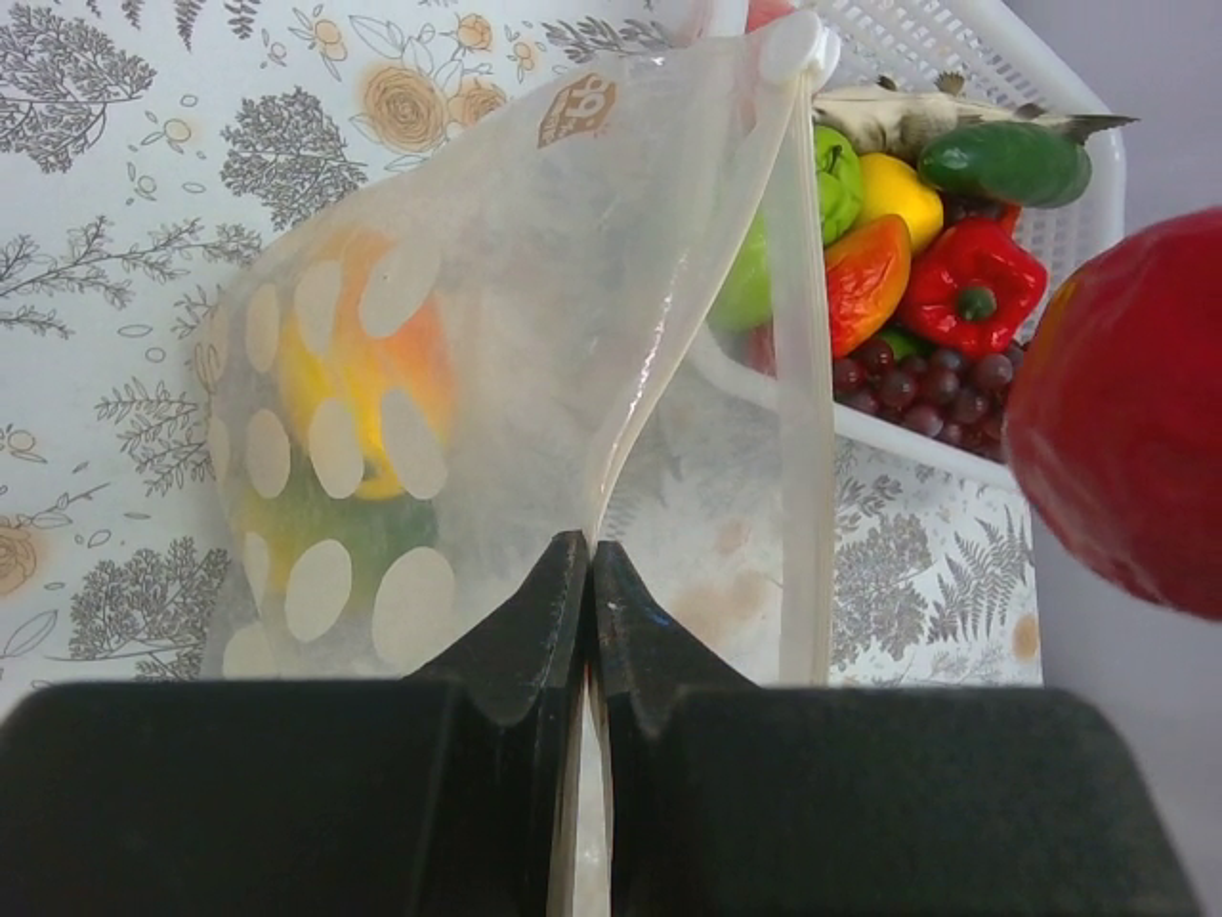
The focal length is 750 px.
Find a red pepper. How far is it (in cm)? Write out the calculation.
Position in the image: (974, 287)
Opposite edges: (934, 340), (1010, 237)
Span in the image = sqrt((1010 - 934)^2 + (340 - 237)^2) = 128 px
Actual span ≈ 6.9 cm
Distance from the camera = focal length * actual span / span in the image = 750 * 6.9 / 128 = 40.4 cm
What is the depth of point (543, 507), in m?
0.148
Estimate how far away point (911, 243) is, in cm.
42.8
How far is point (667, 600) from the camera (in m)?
0.431
